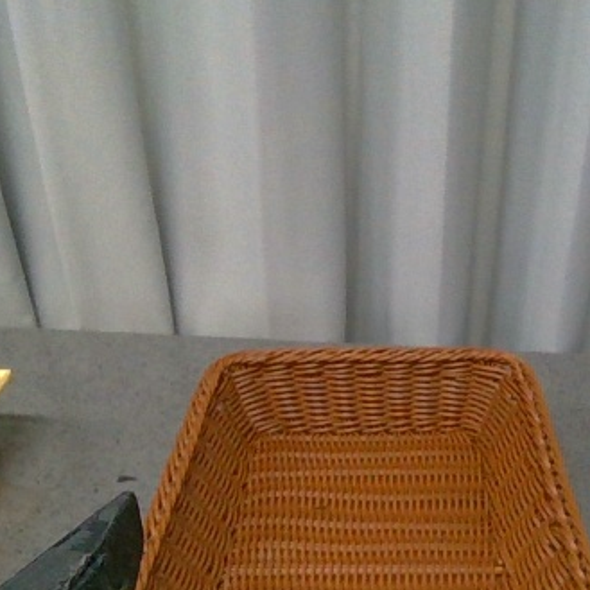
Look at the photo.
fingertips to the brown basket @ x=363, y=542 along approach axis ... 0.257 m
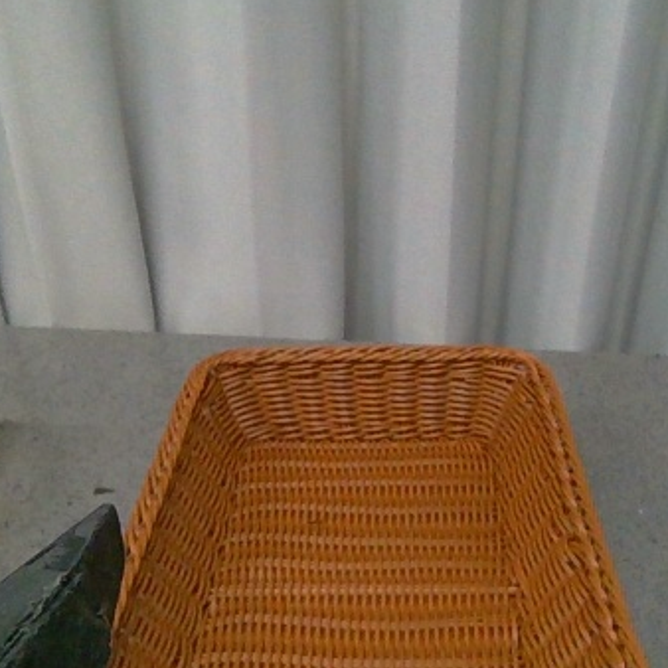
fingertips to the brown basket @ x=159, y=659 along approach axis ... 0.173 m
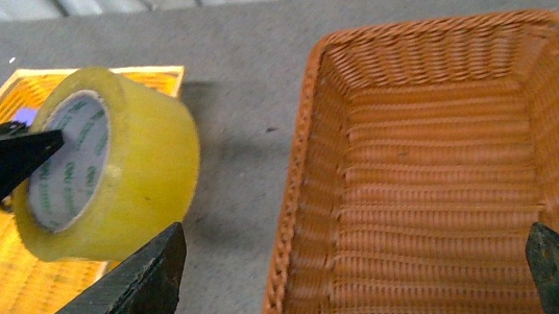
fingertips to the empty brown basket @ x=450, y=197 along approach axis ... 0.213 m
